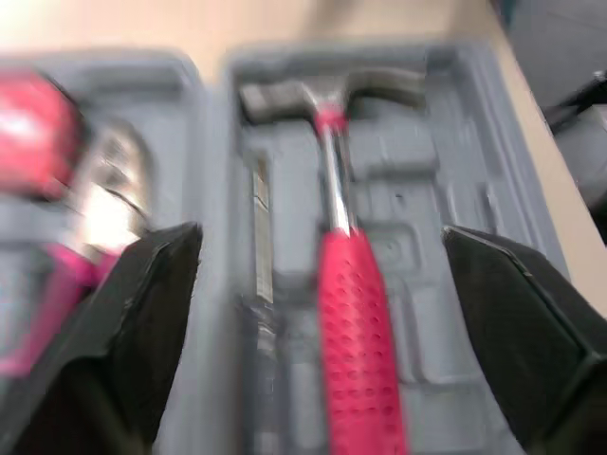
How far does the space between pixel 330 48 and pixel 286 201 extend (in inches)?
2.71

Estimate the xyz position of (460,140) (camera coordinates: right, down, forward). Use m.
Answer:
(0.066, -0.036, 0.153)

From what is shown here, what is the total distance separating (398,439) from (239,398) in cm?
4.9

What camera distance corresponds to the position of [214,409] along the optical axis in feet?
0.354

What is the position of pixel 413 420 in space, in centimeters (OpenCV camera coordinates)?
(3.5, 6.2, 11.6)

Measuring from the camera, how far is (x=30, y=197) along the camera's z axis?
0.451 ft

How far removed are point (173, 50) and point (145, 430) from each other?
0.153 metres

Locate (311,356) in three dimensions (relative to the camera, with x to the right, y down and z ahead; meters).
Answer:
(0.003, 0.043, 0.123)

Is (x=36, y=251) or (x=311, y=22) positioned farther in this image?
(x=311, y=22)

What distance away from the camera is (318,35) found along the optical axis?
0.613ft

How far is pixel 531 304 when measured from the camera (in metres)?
0.063

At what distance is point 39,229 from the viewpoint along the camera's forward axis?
13.4 cm

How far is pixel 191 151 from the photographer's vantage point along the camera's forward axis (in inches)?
5.54

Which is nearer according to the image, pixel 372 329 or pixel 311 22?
pixel 372 329

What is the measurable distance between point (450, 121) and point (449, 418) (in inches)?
4.57

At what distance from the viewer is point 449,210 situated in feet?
0.461

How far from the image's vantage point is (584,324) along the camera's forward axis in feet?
0.185

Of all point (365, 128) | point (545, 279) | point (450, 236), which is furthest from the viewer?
point (365, 128)

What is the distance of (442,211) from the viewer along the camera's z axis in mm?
142

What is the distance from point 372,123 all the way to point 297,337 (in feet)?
0.303

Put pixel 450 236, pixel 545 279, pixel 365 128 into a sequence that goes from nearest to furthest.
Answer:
pixel 545 279
pixel 450 236
pixel 365 128

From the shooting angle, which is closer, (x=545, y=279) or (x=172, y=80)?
(x=545, y=279)

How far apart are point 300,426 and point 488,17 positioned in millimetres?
222
